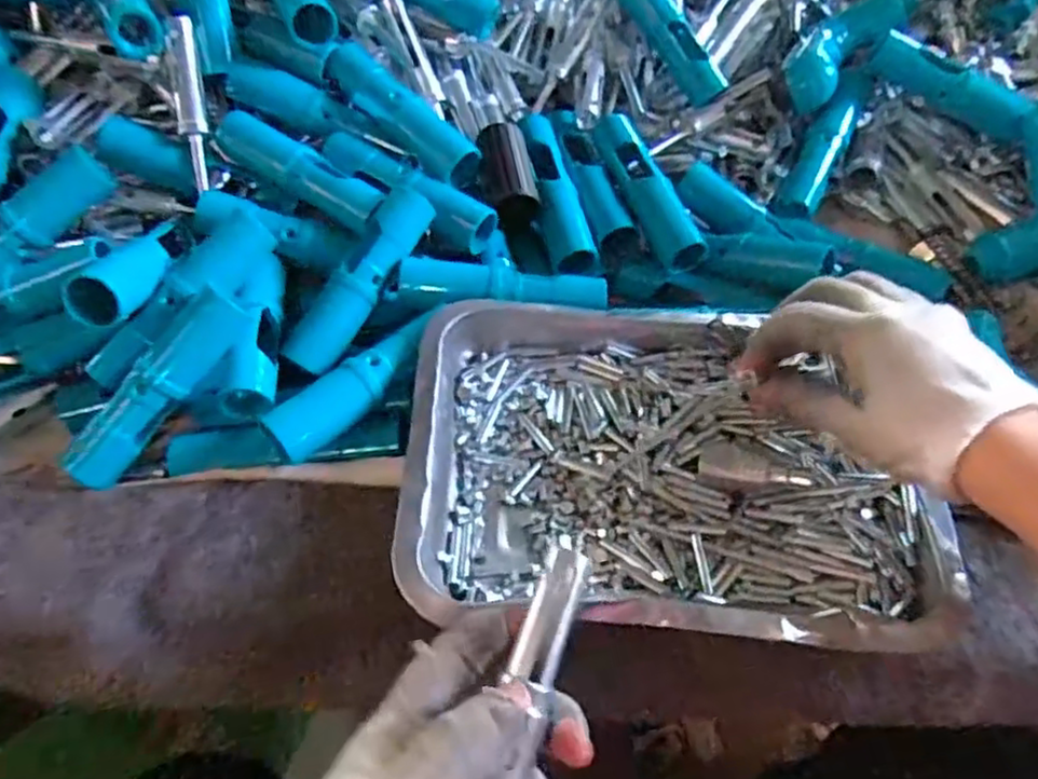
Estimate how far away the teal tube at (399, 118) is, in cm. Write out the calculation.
Edges: (330, 50), (473, 177)
Actual span ~ 12.3 cm
Span in pixels = sqrt((473 - 330)**2 + (177 - 50)**2) = 191 px
Focal length ~ 740 px
Depth = focal length * actual span / span in pixels = 740 * 12.3 / 191 = 47.7 cm
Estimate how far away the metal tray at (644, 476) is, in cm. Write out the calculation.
Edges: (393, 523), (963, 559)
Actual span ~ 28.9 cm
Span in pixels = sqrt((963 - 393)**2 + (559 - 523)**2) = 571 px
Depth = focal length * actual span / span in pixels = 740 * 28.9 / 571 = 37.5 cm
